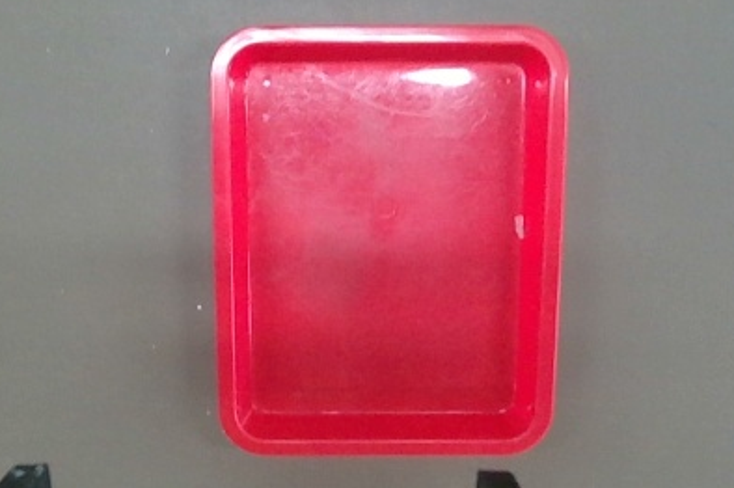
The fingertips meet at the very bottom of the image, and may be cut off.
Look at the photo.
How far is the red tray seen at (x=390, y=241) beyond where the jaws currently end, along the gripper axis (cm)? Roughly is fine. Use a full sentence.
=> Moving straight along its axis, the tool tip reaches the level of the red tray seen at (x=390, y=241) after 41 centimeters.
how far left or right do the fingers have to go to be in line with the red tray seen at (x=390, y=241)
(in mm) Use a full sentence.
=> The lateral offset of the red tray seen at (x=390, y=241) from the gripper fingertips is 71 millimeters right.
